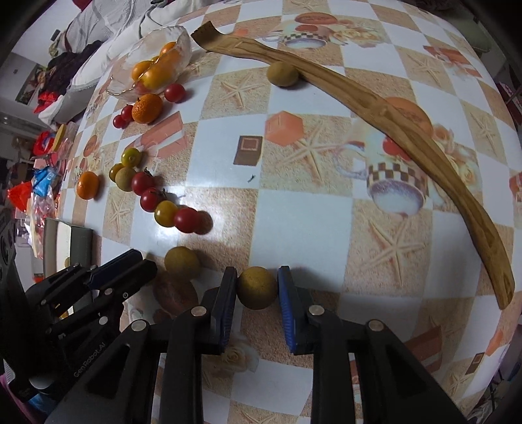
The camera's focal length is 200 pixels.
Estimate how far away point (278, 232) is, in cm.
13.6
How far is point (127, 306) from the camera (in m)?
0.177
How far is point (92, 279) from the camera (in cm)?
12.1
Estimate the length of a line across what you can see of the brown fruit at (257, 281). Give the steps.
Actual size ~ 2.7 cm
Opposite edges: (257, 266), (257, 310)
Apparent size = 310 - 266 = 44 px
